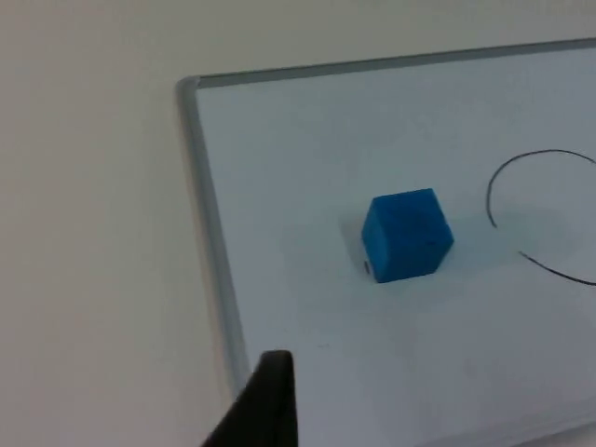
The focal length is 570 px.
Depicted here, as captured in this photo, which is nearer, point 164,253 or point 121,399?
point 121,399

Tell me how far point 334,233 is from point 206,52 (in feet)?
0.807

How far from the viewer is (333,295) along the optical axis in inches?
17.09

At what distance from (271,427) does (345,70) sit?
531mm

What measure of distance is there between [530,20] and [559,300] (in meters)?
0.369

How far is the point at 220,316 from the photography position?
16.37 inches

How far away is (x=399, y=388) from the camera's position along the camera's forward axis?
1.310 ft

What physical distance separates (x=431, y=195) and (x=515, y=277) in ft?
0.334

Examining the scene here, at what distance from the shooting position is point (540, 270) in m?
0.467

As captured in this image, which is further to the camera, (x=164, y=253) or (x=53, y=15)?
(x=53, y=15)

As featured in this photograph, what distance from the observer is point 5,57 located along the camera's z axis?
545 mm

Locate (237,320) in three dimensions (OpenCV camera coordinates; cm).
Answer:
(-4.6, 6.3, 41.5)

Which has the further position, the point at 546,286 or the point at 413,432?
the point at 546,286

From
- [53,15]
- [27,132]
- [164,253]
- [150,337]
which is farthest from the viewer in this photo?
[53,15]

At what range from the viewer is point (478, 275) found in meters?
0.458

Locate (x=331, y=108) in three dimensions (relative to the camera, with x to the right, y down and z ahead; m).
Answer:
(0.029, -0.120, 0.547)

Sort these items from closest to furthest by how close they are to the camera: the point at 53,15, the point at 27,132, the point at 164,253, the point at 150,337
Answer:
the point at 150,337
the point at 164,253
the point at 27,132
the point at 53,15

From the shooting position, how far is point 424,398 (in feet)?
1.305

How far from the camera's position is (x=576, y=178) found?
1.729 feet

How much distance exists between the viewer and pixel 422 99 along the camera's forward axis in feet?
1.857

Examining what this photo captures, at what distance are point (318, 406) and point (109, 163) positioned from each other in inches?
10.48

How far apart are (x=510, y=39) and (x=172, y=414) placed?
1.743 feet

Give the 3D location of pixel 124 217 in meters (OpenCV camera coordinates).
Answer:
(-0.141, -0.013, 0.456)
